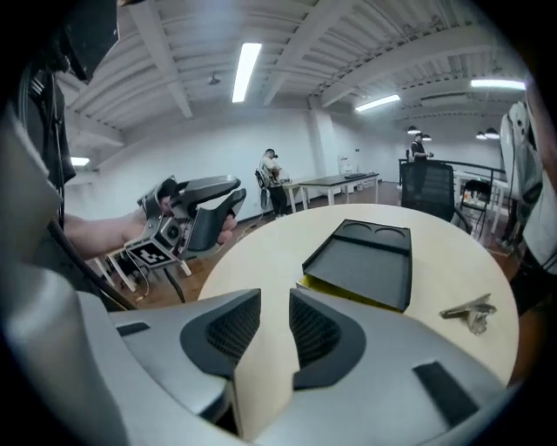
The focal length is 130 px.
How much depth separates the spot at pixel (376, 202) from the spot at pixel (267, 155)?
41 cm
Point to the container, then give the depth in cm.
(365, 262), 24 cm
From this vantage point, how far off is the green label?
Green label not found
